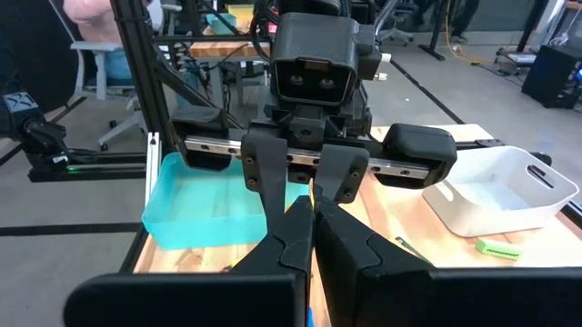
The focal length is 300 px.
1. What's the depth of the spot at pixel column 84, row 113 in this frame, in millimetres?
around 2645mm
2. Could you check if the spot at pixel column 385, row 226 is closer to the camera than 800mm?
yes
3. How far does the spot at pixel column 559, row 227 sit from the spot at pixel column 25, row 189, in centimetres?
around 252.2cm
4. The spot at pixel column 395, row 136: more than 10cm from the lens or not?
yes
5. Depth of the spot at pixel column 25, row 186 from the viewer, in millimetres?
around 1865mm
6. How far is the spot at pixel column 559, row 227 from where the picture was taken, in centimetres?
around 49.8cm
